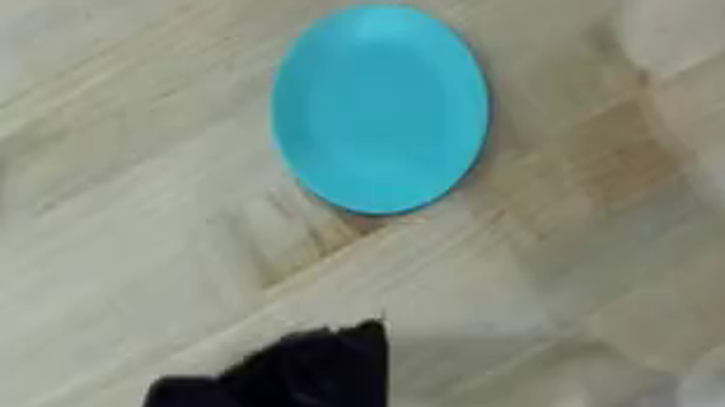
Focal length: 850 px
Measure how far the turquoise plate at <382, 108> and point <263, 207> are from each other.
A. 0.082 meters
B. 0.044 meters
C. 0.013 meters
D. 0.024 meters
A
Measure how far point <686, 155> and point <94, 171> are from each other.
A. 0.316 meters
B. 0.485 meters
A
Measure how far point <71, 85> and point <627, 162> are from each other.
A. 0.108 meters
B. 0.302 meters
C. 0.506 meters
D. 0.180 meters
B
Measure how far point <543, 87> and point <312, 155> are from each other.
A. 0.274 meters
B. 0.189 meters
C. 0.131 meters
C
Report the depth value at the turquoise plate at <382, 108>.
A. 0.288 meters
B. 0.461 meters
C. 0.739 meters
B
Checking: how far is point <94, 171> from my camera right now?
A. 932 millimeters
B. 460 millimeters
B
